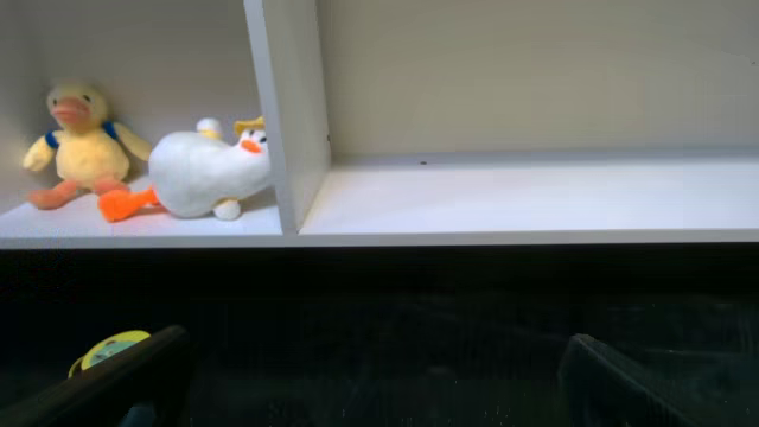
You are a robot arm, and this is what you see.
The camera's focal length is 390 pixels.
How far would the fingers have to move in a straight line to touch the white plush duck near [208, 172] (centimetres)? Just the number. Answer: 27.0
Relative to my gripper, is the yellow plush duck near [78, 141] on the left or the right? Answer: left
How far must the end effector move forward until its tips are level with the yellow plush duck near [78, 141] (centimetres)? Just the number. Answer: 30.7
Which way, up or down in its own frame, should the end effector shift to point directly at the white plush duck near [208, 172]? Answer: down
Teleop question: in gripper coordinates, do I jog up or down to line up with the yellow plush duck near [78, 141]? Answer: down
